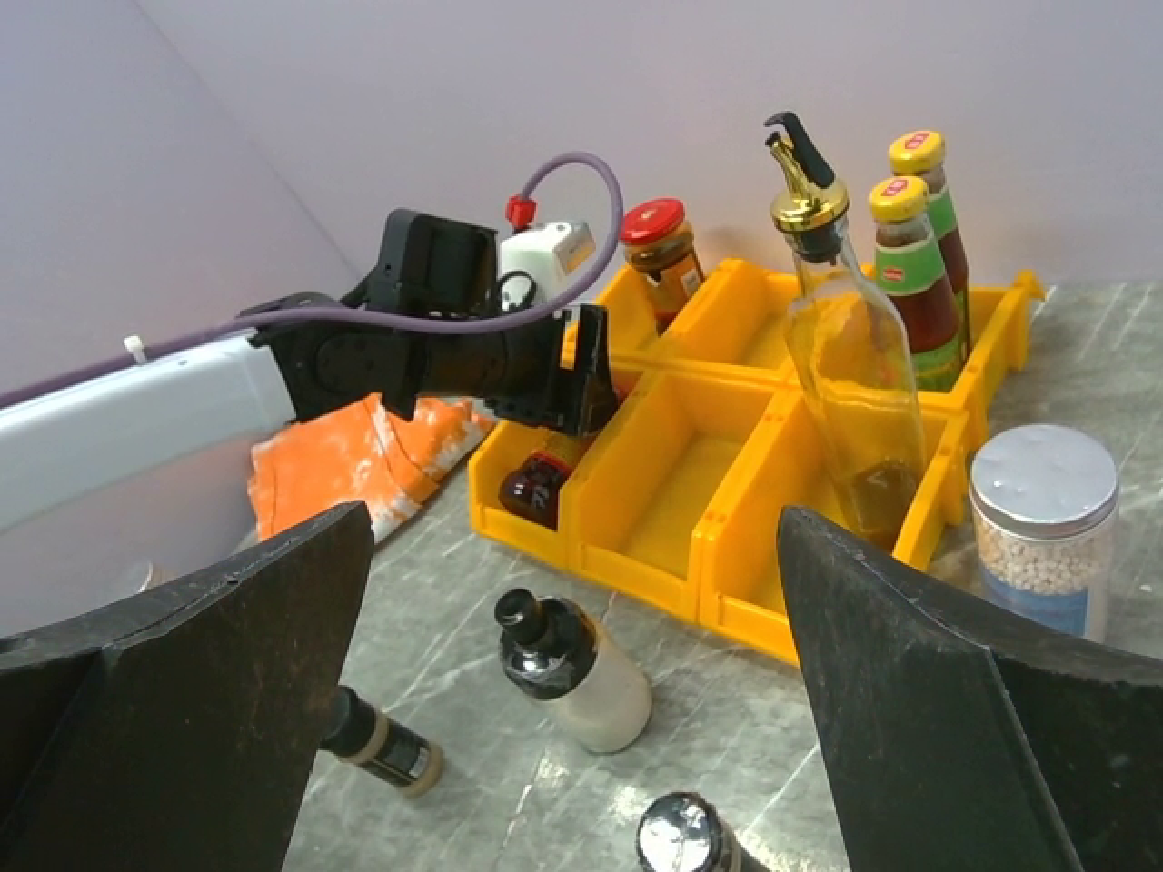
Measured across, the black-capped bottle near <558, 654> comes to 2.3 inches.
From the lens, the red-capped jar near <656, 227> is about 24.5 inches away.
